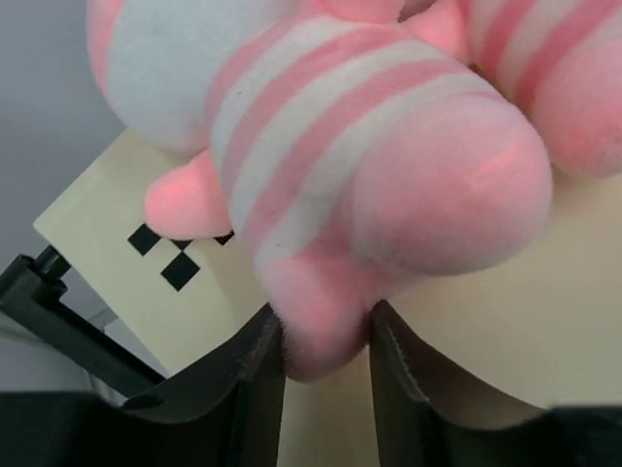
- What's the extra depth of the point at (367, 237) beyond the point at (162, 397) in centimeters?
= 3.8
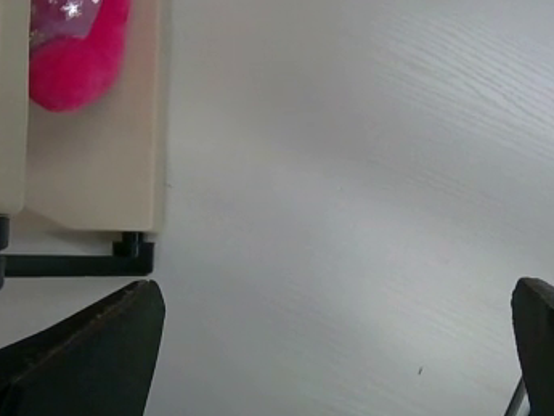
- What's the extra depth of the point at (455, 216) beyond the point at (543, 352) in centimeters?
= 30.1
